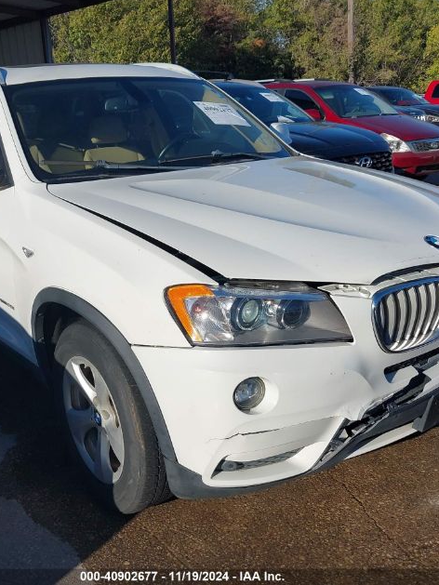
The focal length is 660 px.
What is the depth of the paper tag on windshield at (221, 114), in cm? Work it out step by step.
Opposite edges: (194, 102), (249, 126)
True size ≈ 36.3 cm
Apparent size = √((249 - 194)² + (126 - 102)²) = 60 px
Depth = focal length × true size / apparent size = 660 × 36.3 / 60 = 399.3 cm
